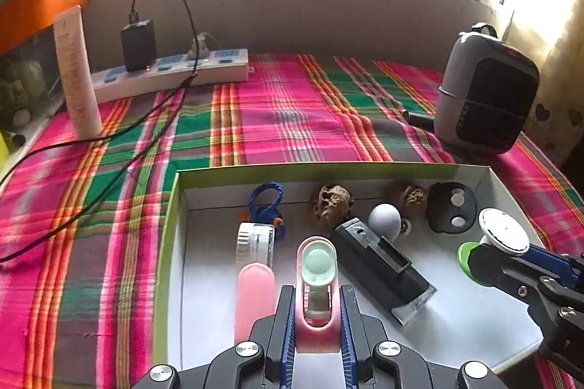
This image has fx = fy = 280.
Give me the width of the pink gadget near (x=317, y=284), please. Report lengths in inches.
0.7 inches.
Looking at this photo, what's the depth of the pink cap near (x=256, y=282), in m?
0.127 metres.
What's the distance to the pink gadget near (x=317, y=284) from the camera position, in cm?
11.0 centimetres.
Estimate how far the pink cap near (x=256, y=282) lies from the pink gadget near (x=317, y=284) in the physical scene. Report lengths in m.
0.033 metres.
